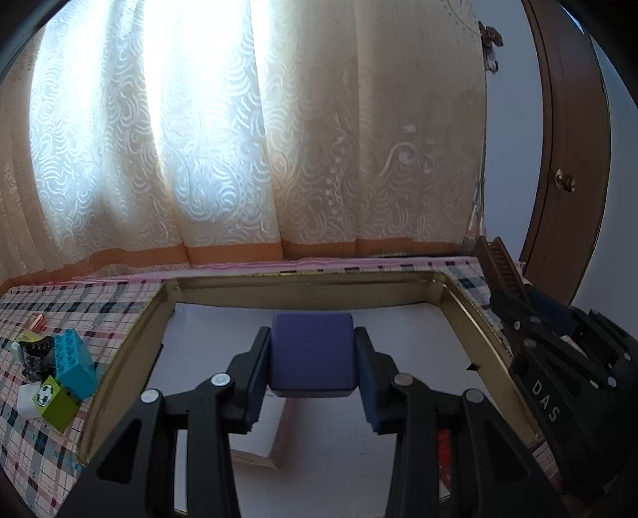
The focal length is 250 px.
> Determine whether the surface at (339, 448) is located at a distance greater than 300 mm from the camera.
No.
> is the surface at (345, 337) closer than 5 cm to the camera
No.
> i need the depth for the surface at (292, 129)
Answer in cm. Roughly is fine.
26 cm.
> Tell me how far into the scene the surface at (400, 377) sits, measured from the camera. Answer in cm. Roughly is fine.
8 cm.
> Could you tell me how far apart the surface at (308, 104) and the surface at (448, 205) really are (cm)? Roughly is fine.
26 cm.
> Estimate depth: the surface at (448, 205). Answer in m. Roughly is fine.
0.33 m.
